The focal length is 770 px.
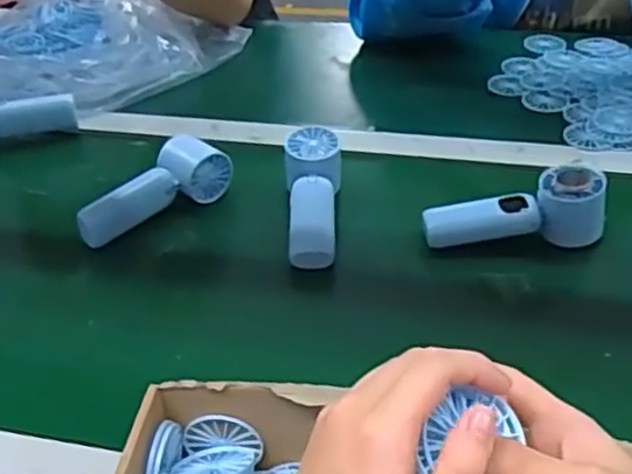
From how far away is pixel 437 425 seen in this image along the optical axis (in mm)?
339

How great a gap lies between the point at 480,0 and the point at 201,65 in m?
0.347

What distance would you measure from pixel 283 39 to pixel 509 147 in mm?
513

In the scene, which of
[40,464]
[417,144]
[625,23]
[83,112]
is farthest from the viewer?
[625,23]

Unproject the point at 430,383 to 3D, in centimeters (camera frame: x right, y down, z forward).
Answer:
(4.8, 6.1, 32.3)

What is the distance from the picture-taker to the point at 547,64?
3.067 ft

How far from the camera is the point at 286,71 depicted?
47.51 inches

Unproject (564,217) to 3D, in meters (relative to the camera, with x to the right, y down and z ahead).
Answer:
(0.212, -0.016, 0.665)

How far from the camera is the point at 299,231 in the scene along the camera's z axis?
26.44 inches

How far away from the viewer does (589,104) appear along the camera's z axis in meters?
0.853

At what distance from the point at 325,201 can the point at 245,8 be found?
47.3cm

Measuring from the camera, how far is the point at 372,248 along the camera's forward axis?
0.700 m

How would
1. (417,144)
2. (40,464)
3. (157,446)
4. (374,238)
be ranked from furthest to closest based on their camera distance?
(417,144)
(374,238)
(40,464)
(157,446)

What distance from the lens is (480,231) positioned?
0.677 m

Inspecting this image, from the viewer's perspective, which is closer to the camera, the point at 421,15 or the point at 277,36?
the point at 421,15

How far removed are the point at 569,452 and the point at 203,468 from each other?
0.217 m

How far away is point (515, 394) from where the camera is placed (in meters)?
0.369

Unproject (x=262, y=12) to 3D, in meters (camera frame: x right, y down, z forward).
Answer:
(-0.097, -0.405, 1.377)

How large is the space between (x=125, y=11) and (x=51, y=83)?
157mm

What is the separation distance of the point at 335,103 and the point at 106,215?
620 millimetres

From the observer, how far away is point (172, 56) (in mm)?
949

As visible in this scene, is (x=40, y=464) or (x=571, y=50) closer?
(x=40, y=464)

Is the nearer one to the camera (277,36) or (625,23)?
(625,23)
